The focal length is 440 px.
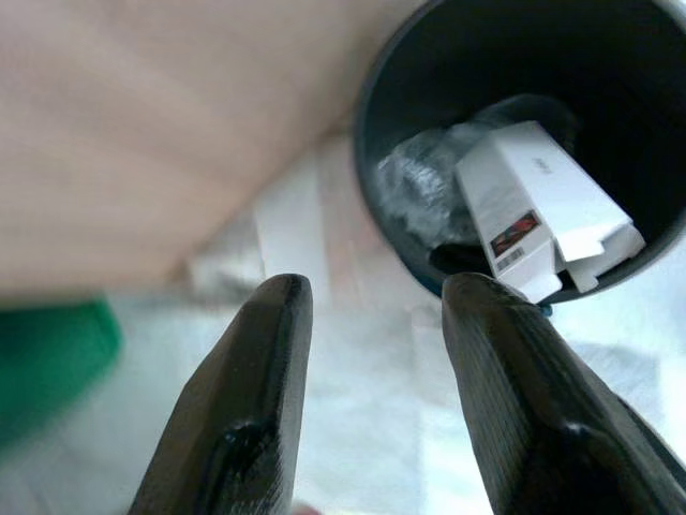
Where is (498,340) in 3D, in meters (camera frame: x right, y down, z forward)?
(0.024, 0.013, 0.068)

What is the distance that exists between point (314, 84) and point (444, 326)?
491 mm

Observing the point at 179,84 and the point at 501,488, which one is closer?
the point at 501,488

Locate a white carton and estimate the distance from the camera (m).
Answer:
(535,204), 0.392 m

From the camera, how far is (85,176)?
1.298 feet

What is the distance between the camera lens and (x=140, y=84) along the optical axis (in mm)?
352

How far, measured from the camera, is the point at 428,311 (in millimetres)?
635

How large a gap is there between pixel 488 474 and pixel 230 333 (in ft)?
0.162

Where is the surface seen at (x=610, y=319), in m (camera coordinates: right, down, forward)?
(0.348, 0.083, 0.568)

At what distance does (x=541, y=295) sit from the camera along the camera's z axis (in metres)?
0.359

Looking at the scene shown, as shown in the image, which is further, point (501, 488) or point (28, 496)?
point (28, 496)

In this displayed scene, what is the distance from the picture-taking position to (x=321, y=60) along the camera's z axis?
49.8cm

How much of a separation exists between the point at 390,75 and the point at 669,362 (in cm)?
50.0

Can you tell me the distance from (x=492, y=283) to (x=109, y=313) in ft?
2.864

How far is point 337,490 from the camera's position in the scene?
0.667 meters

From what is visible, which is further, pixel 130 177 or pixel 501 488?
pixel 130 177

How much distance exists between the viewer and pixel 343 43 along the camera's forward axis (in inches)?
19.72

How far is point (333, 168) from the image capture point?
677mm
